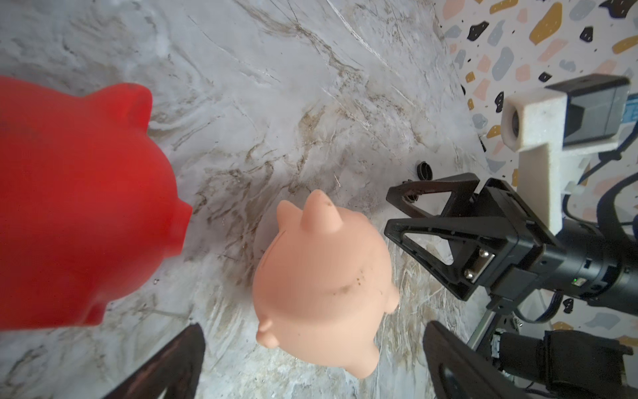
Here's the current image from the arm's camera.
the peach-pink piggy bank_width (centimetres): 10
